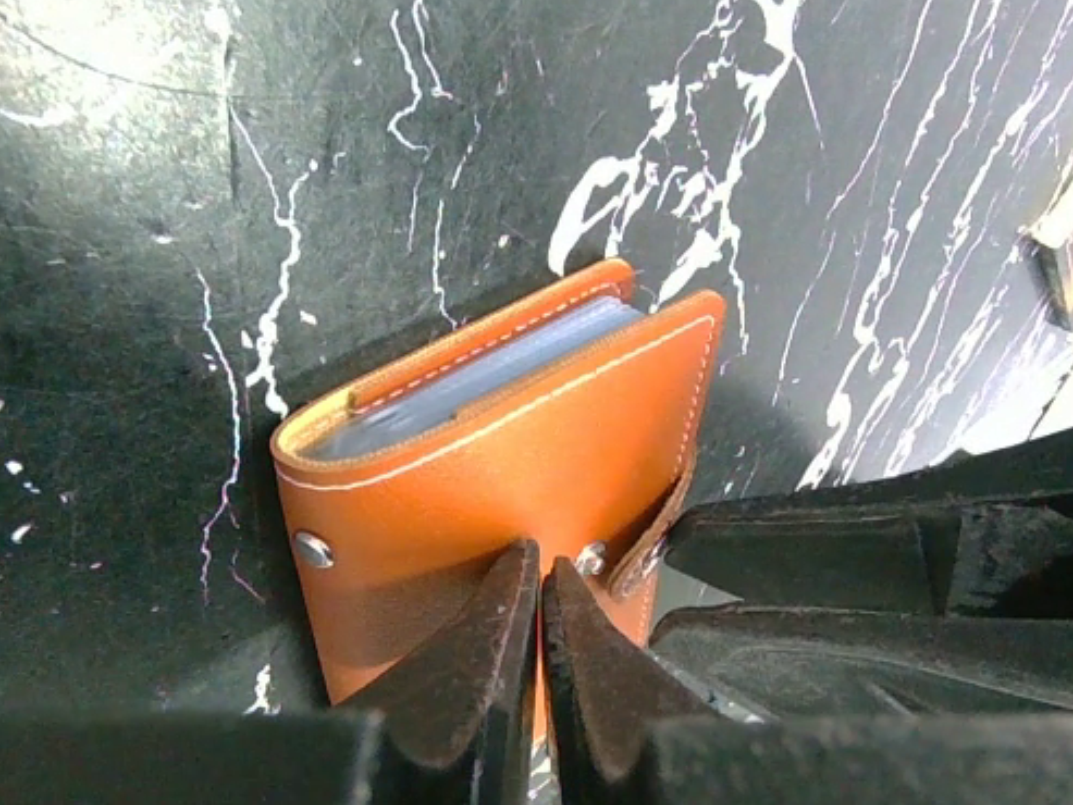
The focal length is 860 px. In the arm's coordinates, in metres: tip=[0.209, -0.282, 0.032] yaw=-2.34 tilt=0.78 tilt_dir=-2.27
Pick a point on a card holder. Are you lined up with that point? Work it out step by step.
Card holder: pixel (573, 457)
Where the gripper would land if it went straight down: (467, 509)
Offset right in the picture ≈ 0.009 m
Offset up in the picture ≈ 0.021 m
Picture right, in the arm's axes = (cos(yaw), sin(yaw)) = (cos(-2.34), sin(-2.34)) = (-0.696, -0.718)
Picture up, in the arm's axes = (-sin(yaw), cos(yaw)) = (0.718, -0.696)
Move = offset right × picture right + offset up × picture up = 0.009 × (-0.696, -0.718) + 0.021 × (0.718, -0.696) = (0.009, -0.021) m
New position = tip + move = (0.209, -0.282) + (0.009, -0.021) = (0.218, -0.303) m
Distance to move = √(0.009² + (-0.021)²) = 0.023 m
Lined up (within 0.02 m)? 0.023 ≥ 0.02, so no
